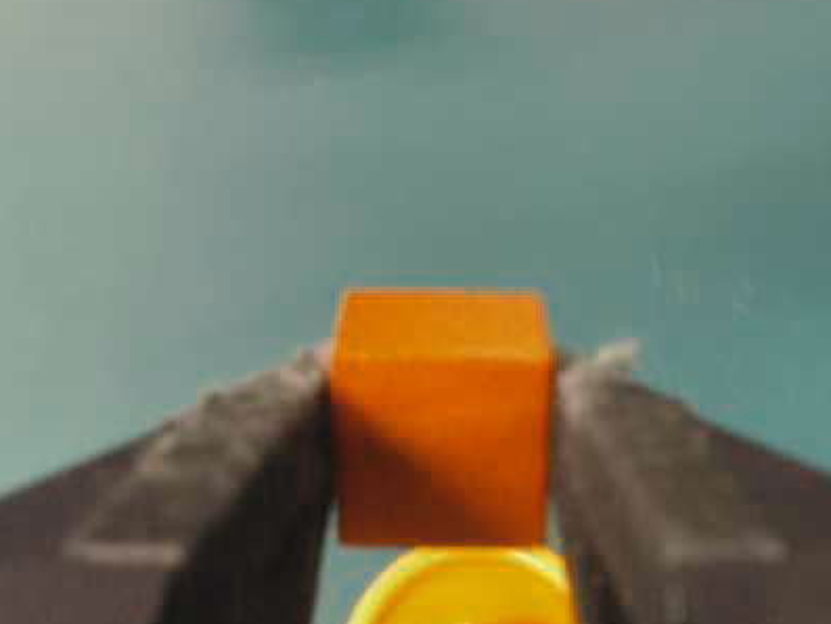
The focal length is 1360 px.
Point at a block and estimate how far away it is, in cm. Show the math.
Location: (438, 371)
Edges: (442, 292), (442, 543)
Span in the image = 543 − 292 = 251 px
Physical span ≈ 2.9 cm
Depth = focal length × physical span / span in the image = 1360 × 2.9 / 251 = 15.7 cm
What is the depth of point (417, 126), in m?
0.394
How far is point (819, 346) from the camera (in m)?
0.361
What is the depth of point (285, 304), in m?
0.371
